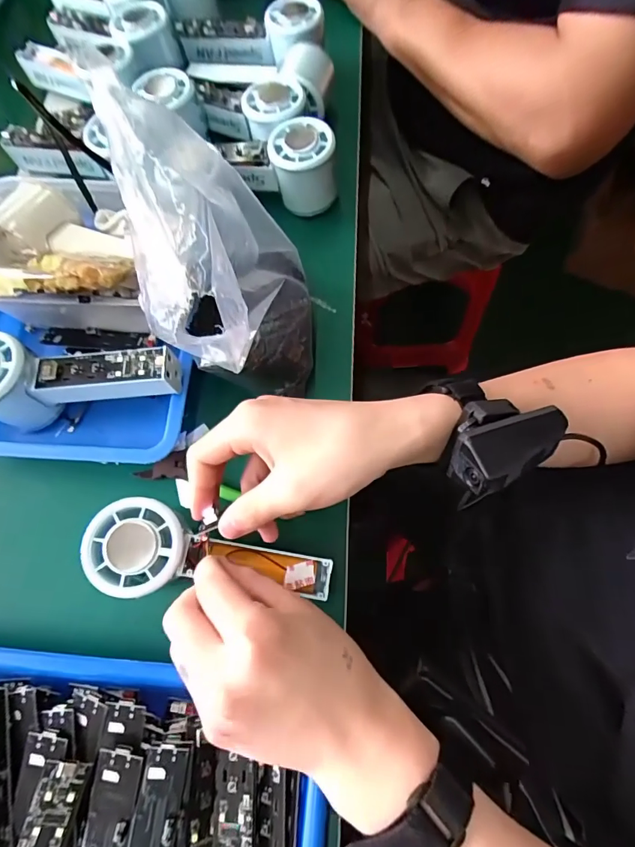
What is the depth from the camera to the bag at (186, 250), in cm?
28.1
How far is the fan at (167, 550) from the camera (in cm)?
27.8
